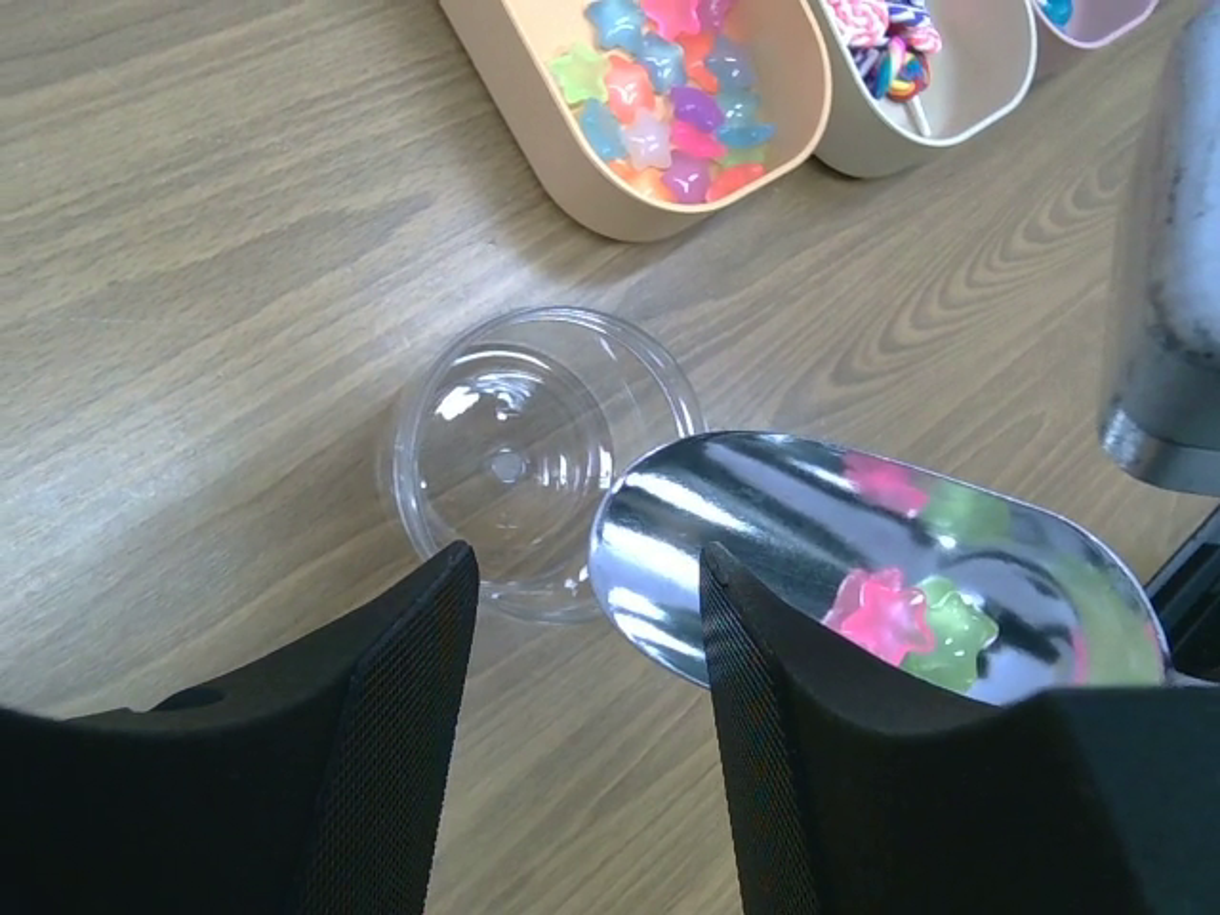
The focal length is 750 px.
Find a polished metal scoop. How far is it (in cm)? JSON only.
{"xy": [967, 586], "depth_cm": 16.0}
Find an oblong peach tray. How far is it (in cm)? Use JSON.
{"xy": [515, 39], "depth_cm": 20.9}
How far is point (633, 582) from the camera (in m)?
0.166
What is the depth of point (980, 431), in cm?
33.5
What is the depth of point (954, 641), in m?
0.162
